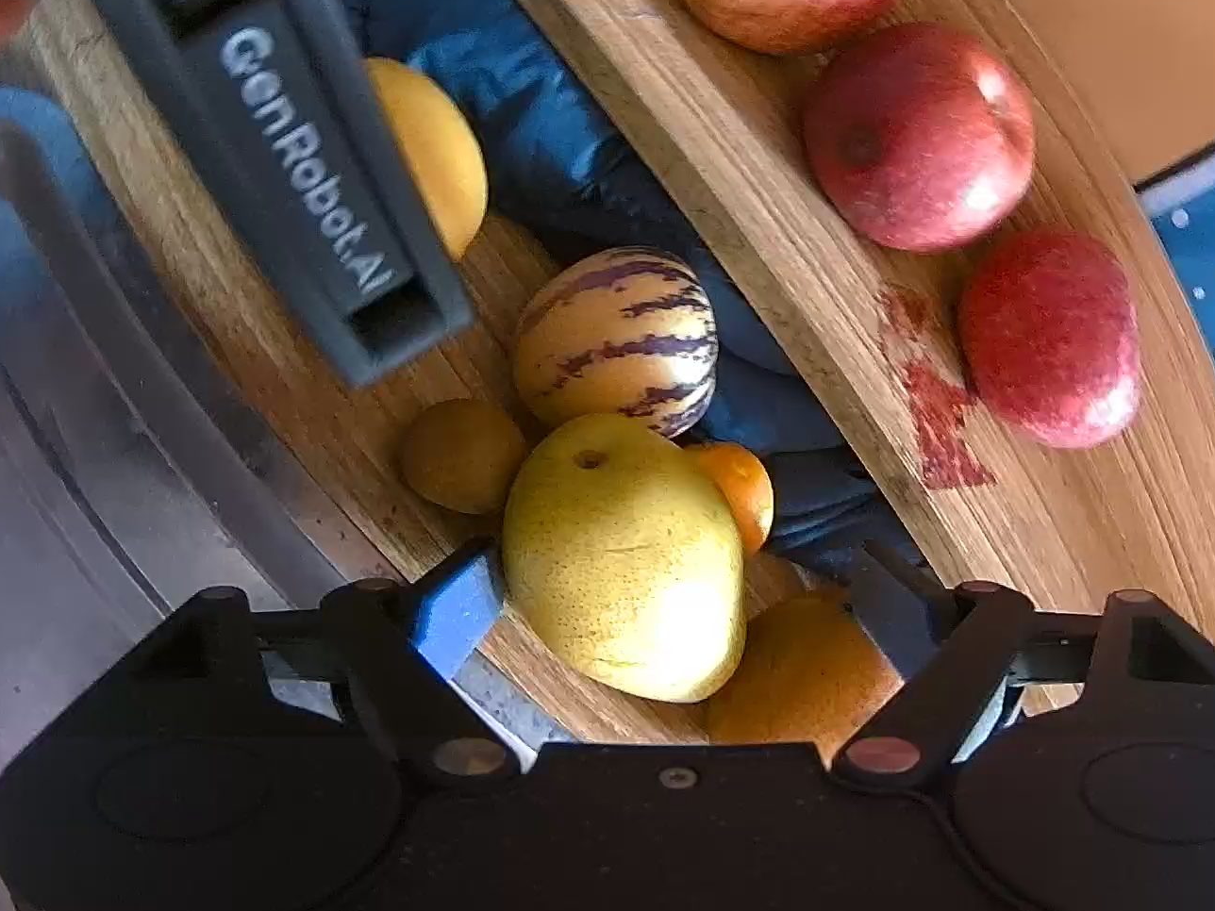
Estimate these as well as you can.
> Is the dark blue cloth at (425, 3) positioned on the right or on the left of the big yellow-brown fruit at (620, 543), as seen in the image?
left
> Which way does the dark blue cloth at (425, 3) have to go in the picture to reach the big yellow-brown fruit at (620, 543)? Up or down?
down
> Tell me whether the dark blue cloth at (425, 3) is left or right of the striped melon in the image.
left
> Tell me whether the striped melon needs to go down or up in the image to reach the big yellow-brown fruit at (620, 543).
down
